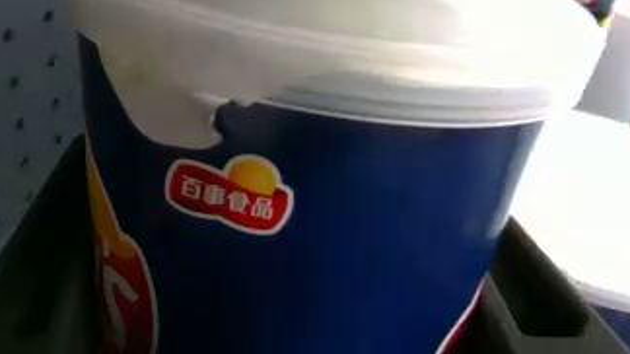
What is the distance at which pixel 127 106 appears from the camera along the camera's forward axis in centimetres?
6.6

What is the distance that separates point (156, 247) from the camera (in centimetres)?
7.3

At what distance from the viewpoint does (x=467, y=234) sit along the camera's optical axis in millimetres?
78

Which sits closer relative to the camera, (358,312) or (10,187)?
(358,312)

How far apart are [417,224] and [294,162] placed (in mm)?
16

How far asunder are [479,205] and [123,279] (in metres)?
0.043

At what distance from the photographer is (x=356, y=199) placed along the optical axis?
67 mm

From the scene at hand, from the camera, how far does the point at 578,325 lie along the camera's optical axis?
8.7 cm

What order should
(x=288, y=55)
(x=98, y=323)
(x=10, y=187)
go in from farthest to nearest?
(x=10, y=187), (x=98, y=323), (x=288, y=55)

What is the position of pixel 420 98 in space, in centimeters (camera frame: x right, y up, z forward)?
(1.0, 0.8, 6.3)

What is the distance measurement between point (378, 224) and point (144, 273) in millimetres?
28

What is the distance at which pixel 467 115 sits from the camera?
6.7cm

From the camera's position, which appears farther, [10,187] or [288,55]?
[10,187]

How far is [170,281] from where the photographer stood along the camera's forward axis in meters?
0.074

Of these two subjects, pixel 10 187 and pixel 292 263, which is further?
pixel 10 187

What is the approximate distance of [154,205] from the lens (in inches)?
2.76

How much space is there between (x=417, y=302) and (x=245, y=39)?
3.8 centimetres

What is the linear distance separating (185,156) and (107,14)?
0.054 ft

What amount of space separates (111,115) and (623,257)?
12.7 centimetres

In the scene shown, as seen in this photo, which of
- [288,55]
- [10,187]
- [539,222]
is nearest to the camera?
[288,55]

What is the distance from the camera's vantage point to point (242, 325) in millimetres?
74

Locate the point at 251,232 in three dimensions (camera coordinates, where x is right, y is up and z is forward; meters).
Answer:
(-0.007, -0.006, 0.069)

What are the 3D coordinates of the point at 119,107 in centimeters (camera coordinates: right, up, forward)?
(-2.1, 0.7, 6.7)
